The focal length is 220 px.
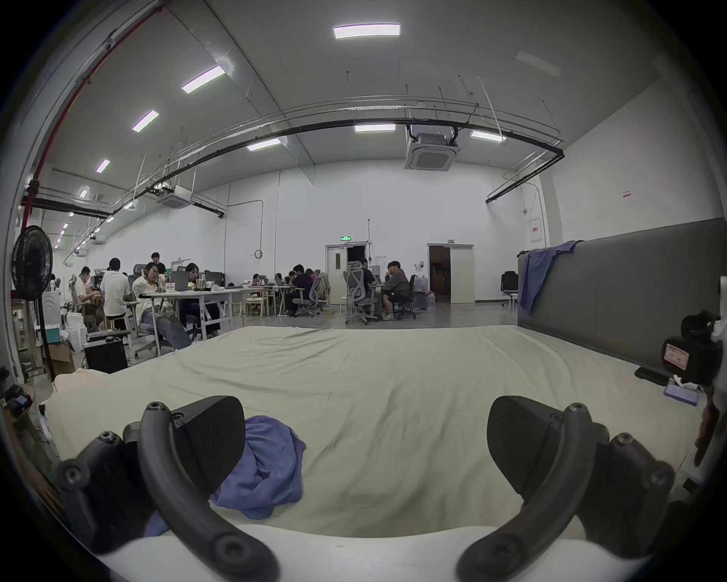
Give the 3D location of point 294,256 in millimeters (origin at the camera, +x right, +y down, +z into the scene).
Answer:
(-2506, -1275, 7476)

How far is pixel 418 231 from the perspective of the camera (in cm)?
711.1

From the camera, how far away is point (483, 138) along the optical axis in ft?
16.28

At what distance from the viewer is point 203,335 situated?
139.8cm

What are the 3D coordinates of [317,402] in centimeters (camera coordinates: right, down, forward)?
(-12.2, 29.3, 51.3)

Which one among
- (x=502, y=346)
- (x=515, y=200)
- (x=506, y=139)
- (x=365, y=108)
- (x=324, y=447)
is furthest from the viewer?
(x=515, y=200)

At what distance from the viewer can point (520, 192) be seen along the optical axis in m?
6.60

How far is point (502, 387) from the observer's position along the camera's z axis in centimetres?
51.8

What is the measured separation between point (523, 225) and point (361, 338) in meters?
8.74

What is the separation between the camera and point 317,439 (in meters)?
0.37

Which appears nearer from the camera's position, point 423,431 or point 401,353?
point 423,431

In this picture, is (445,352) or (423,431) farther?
(445,352)

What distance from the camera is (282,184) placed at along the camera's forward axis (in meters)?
7.41

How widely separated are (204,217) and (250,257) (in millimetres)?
3511

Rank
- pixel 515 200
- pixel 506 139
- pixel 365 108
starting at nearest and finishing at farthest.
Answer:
pixel 365 108, pixel 506 139, pixel 515 200

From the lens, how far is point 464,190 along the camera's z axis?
270.40 inches

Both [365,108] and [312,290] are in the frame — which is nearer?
[365,108]

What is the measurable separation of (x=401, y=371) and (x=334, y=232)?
7125 millimetres

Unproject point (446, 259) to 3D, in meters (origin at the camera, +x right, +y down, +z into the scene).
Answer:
(2.886, -1.118, 7.165)

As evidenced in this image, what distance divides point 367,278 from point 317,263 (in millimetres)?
3809

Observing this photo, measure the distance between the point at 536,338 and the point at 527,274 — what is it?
444 millimetres

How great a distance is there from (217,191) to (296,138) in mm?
5004

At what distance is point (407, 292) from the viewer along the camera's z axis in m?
4.47
